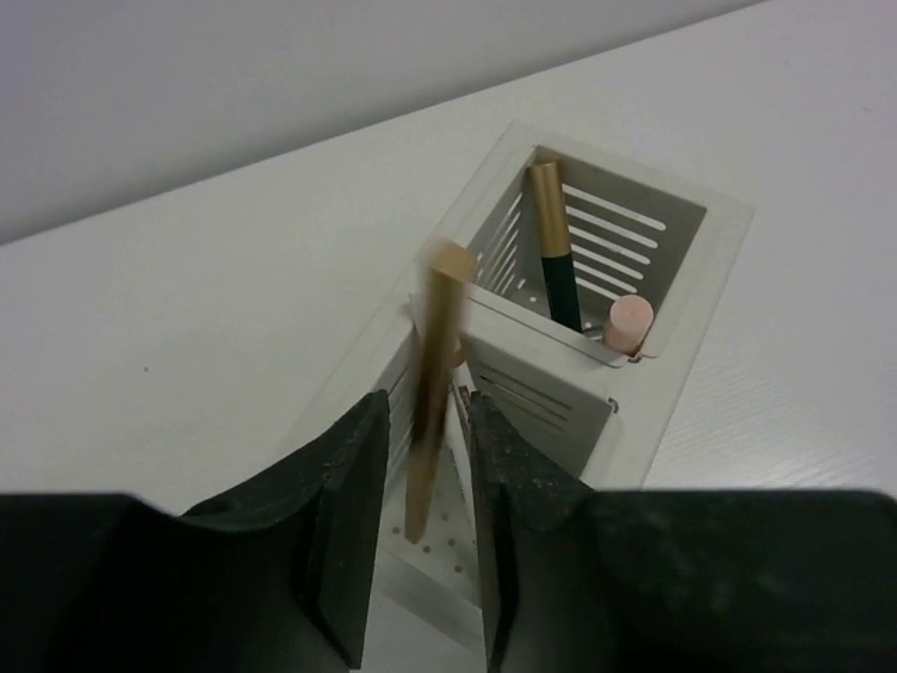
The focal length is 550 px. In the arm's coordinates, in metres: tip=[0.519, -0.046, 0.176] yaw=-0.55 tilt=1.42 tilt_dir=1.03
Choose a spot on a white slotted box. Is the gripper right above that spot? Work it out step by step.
White slotted box: pixel (659, 237)
Going straight down, the gripper lands at: (474, 533)
Gap right in the image ≈ 0.092 m
Gap up in the image ≈ 0.097 m
Image right, in the arm's axes = (cos(yaw), sin(yaw)) = (cos(-0.55), sin(-0.55)) = (0.853, -0.523)
Image up, in the arm's axes = (-sin(yaw), cos(yaw)) = (0.523, 0.853)
Move = gap right × image right + gap up × image up = 0.092 × (0.853, -0.523) + 0.097 × (0.523, 0.853) = (0.129, 0.035) m
Target = tip + move = (0.519, -0.046) + (0.129, 0.035) = (0.648, -0.011) m
Distance to move = √(0.129² + 0.035²) = 0.134 m
Lined up (within 0.02 m)? 0.134 ≥ 0.02, so no
